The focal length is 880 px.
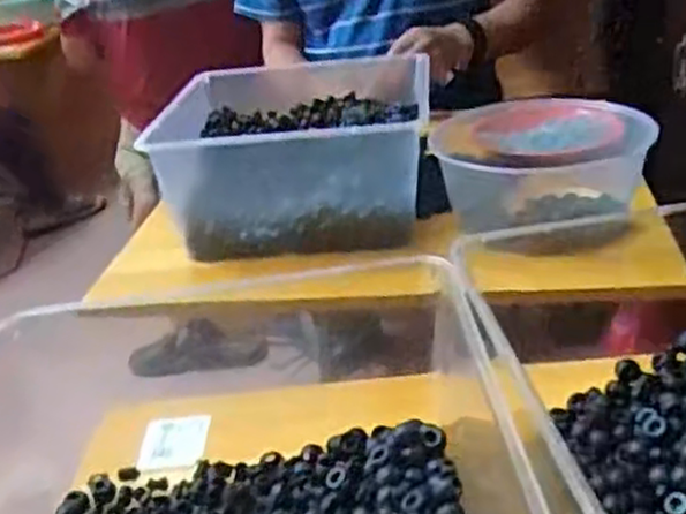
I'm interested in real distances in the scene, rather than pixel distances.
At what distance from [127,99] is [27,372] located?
69.2 centimetres

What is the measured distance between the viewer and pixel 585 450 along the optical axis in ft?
1.883

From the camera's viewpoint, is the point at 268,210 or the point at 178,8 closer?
the point at 268,210

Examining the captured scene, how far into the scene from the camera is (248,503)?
22.27 inches

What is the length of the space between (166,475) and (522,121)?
2.488 ft

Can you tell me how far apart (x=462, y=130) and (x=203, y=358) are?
79.8cm

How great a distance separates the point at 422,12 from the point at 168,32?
2.455 ft

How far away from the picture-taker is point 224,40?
197.7 centimetres

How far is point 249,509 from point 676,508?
0.258m

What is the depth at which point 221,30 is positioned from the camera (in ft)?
6.471

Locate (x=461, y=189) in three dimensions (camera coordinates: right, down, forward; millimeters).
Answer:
(130, -74, 964)

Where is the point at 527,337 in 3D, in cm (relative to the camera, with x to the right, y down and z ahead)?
(31.2, 13.6, 148.9)

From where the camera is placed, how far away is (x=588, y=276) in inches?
36.39

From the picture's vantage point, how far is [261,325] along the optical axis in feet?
5.519

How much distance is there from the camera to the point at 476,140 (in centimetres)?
117.0

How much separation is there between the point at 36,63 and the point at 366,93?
1.699 metres

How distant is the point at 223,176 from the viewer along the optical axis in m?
0.978

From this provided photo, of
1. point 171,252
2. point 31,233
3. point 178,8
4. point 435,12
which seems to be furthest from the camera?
point 31,233

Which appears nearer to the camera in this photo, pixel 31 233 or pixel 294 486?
pixel 294 486

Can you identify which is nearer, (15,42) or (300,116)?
(300,116)

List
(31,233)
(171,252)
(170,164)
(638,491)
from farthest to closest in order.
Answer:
(31,233), (171,252), (170,164), (638,491)

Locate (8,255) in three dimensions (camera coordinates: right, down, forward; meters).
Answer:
(-0.921, -0.005, 2.408)

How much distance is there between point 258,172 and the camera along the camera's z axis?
99.3cm
